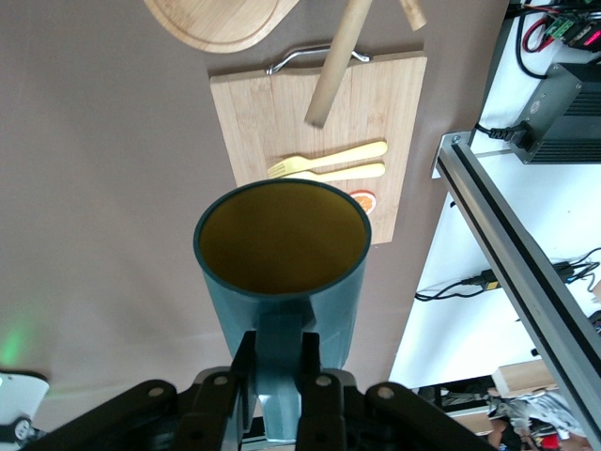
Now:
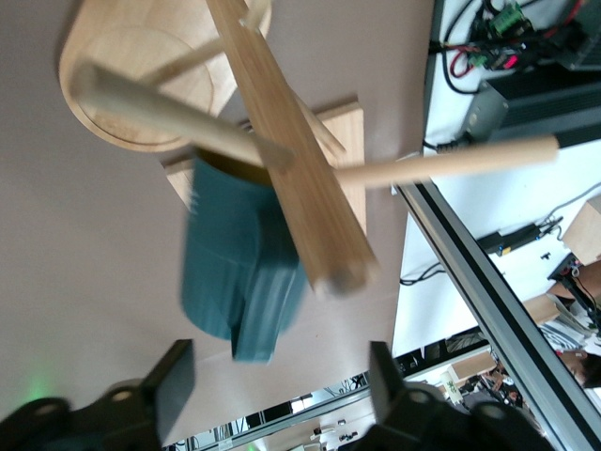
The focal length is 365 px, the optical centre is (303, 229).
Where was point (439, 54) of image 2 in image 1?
[517, 19]
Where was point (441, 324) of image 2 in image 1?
[445, 363]
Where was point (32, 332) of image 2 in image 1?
[29, 246]
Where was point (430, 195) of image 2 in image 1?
[480, 178]
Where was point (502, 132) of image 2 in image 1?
[566, 122]
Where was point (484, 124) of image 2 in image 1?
[546, 112]
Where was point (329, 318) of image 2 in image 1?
hidden
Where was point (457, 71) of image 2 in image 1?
[530, 46]
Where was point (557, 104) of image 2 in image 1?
out of view
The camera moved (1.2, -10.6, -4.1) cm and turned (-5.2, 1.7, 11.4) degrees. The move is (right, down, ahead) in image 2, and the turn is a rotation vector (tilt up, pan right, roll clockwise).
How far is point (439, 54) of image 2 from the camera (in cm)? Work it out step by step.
Same point in image 1: (517, 19)
Lens distortion: small
With the camera's turn undone = (517, 19) rotated by (5.2, -1.7, -11.4) degrees = (465, -64)
Disparity in y = -64 - 54 = -118 px
Pixels from centre = -64 - 229 = -293 px
Depth = (focal length * move down - pixels from centre * move ahead) / disparity = (365 * (-10.6) - (-293) * (-4.1)) / (-118) = (-3869 - 1201.3) / (-118) = -5070.3 / (-118) = 43.0 cm
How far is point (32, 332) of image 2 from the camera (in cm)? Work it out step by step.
Same point in image 1: (29, 246)
Lens distortion: small
With the camera's turn undone = (29, 246) rotated by (5.2, -1.7, -11.4) degrees = (19, 269)
Disparity in y = 269 - 332 = -63 px
Pixels from centre = 269 - 229 = 40 px
Depth = (focal length * move down - pixels from centre * move ahead) / disparity = (365 * (-10.6) - 40 * (-4.1)) / (-63) = (-3869 - (-164)) / (-63) = -3705 / (-63) = 58.8 cm
